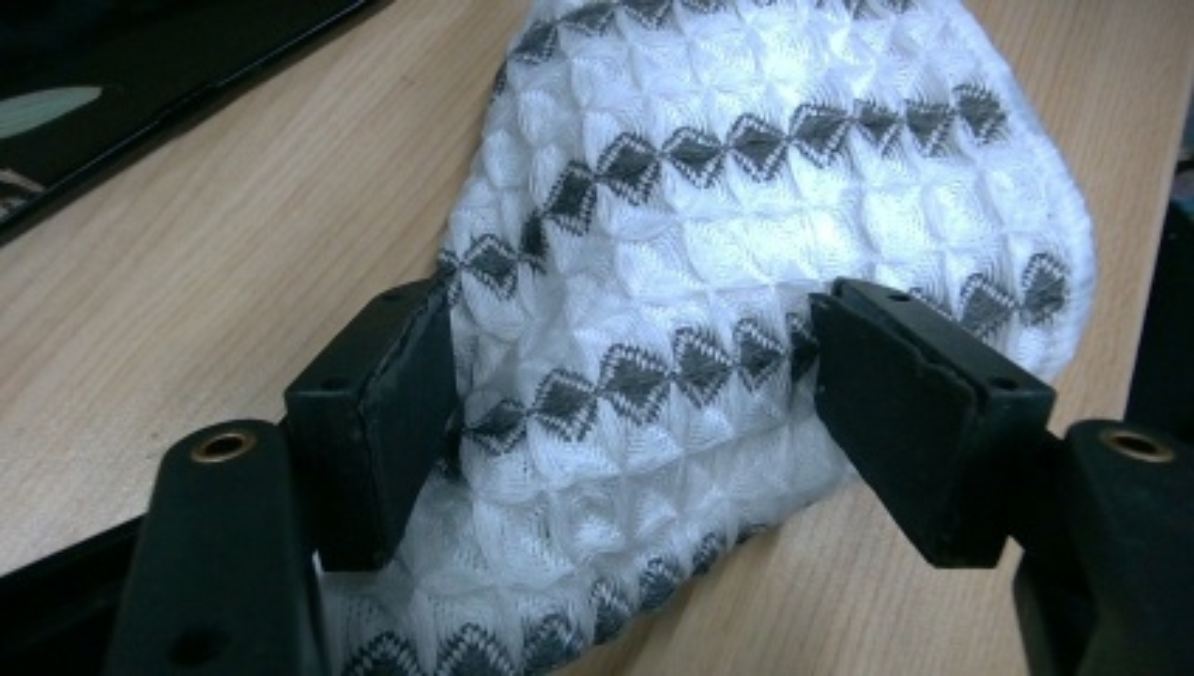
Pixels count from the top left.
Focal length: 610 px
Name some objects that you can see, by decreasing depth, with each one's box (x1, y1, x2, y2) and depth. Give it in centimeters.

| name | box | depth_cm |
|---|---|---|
| black glossy tray | [0, 0, 380, 245] | 11.3 |
| white patterned cloth | [324, 0, 1095, 673] | 9.5 |

